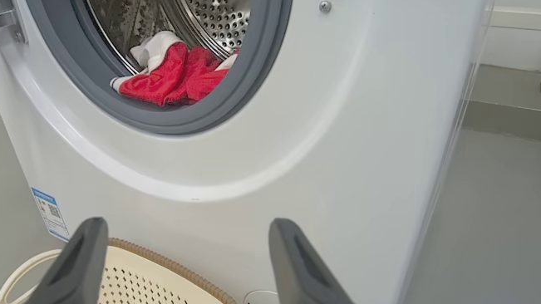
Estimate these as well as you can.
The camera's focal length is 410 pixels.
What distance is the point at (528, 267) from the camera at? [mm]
The z-distance from the camera to the point at (528, 267) is 688 millimetres.
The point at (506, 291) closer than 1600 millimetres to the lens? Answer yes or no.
Yes.
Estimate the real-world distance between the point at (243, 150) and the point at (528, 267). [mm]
Measured in 3D, the distance from the point at (243, 150) to the point at (528, 267) is 520 millimetres.
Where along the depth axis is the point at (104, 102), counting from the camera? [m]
Measured from the camera, the point at (104, 102) is 0.47 metres away.
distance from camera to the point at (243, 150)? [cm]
The camera is separated from the point at (243, 150) by 41 centimetres.
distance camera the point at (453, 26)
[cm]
Seen from the camera, the point at (453, 26) lies at a depth of 27 centimetres.
